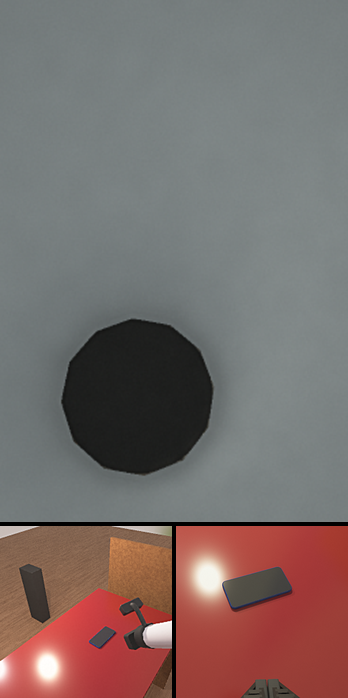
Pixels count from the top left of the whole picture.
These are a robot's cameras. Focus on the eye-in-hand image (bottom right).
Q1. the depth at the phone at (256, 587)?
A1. The camera is 39.8cm from the phone at (256, 587).

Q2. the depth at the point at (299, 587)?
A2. The camera is 42.6cm from the point at (299, 587).

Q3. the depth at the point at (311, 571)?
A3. The camera is 45.0cm from the point at (311, 571).

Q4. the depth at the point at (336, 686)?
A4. The camera is 34.4cm from the point at (336, 686).

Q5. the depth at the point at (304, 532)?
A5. The camera is 50.4cm from the point at (304, 532).

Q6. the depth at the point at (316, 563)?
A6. The camera is 46.3cm from the point at (316, 563).

